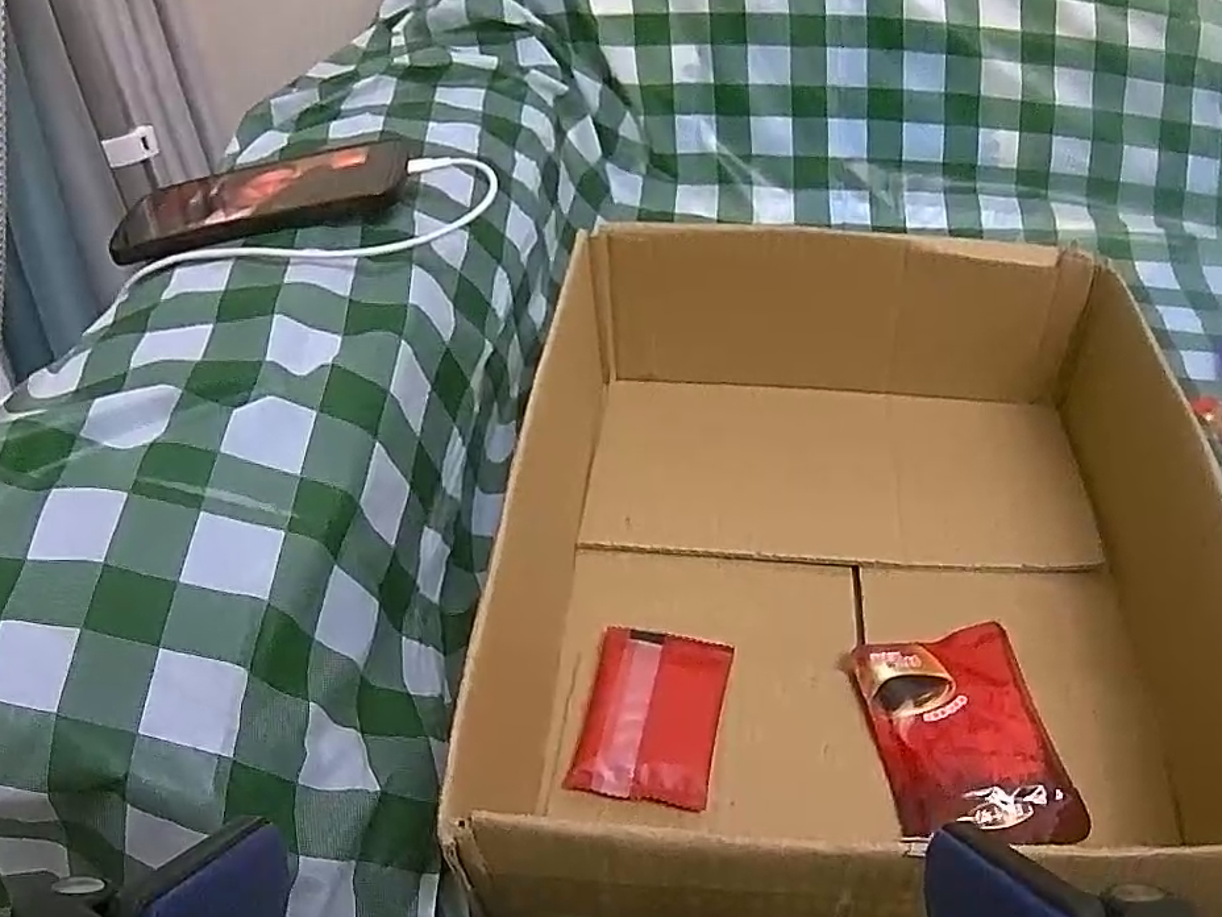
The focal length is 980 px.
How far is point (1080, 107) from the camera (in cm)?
63.9
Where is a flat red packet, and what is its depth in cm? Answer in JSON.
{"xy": [649, 713], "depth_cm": 39.8}
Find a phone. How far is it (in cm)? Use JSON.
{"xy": [265, 199], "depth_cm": 45.3}
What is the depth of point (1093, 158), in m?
0.661
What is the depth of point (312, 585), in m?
0.345
